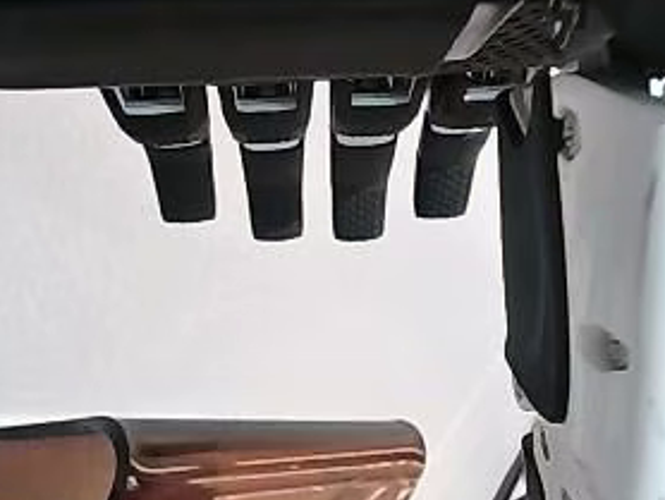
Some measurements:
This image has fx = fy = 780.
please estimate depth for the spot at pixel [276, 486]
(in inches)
19
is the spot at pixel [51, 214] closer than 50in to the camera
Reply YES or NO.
YES
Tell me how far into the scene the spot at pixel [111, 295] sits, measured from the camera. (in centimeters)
83
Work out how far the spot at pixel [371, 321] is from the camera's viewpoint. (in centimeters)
116
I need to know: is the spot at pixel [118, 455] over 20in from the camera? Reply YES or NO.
NO
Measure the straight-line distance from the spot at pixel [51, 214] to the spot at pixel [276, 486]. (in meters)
0.47
